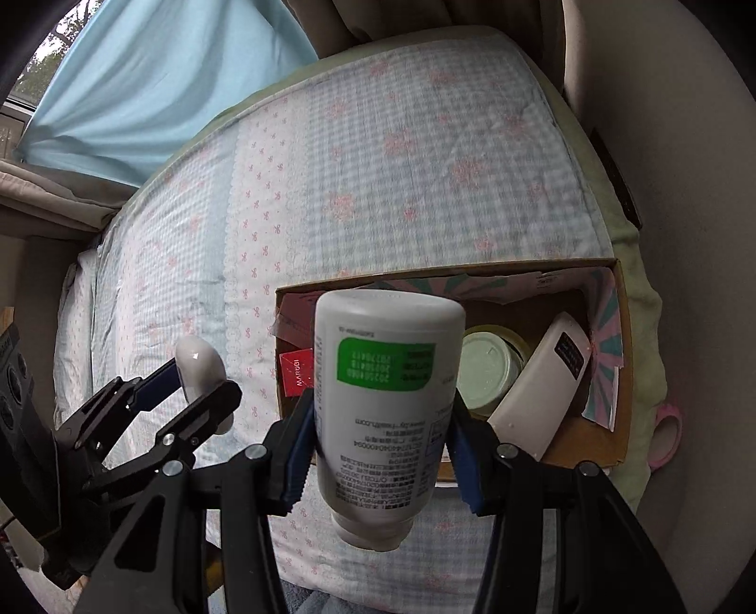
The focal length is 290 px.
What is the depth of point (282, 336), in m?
0.278
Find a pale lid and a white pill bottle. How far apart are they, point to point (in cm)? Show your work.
Pale lid: at (486, 366), depth: about 22.7 cm
White pill bottle: at (385, 392), depth: about 7.7 cm
Gap across the image: about 8.9 cm
Depth gap = 22.7 - 7.7 = 15.0 cm
Total distance = sqrt(gap across the image^2 + depth gap^2) = sqrt(8.9^2 + 15.0^2) = 17.4 cm
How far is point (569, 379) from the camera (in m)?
0.211
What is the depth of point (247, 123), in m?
0.466
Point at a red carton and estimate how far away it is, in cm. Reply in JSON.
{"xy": [297, 371], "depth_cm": 25.4}
